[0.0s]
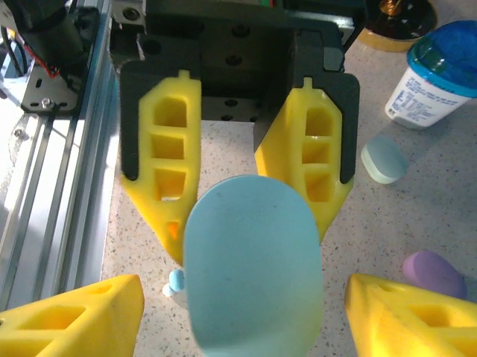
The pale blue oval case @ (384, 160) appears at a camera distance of thirty-five centimetres.
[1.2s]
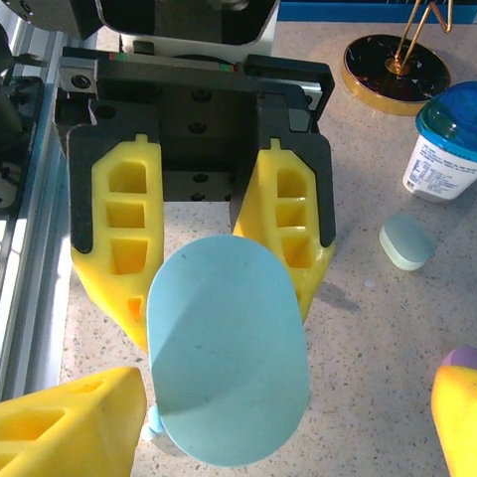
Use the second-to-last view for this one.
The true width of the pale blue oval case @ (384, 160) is five centimetres.
